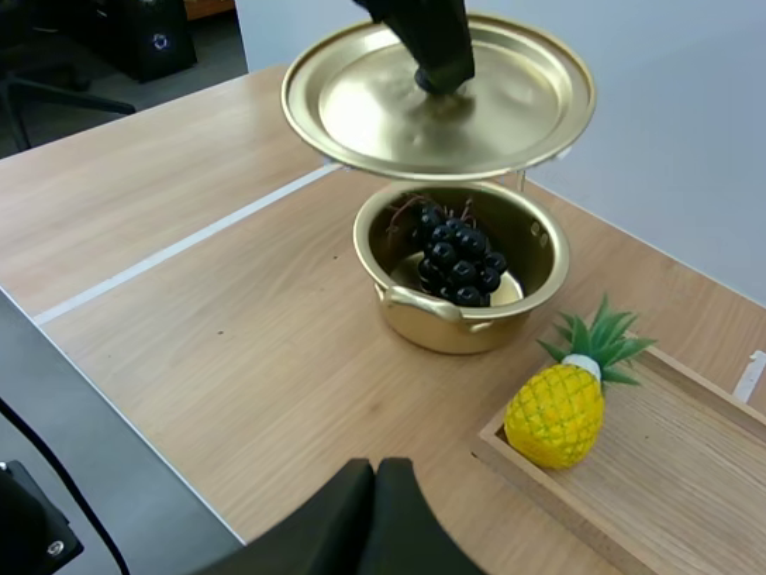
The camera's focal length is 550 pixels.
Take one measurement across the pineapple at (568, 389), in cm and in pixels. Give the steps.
Actual span: about 12.2 cm
Edge pixels: (522, 454), (625, 311)
Span in the image = sqrt((625 - 522)^2 + (454 - 311)^2) = 176 px
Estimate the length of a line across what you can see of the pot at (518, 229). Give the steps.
Actual span: about 14.9 cm
Edge pixels: (365, 267), (568, 267)
Span in the image = 568 - 365 = 203 px
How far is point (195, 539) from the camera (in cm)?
104.6
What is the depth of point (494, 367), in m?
0.430
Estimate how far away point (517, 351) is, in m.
0.443
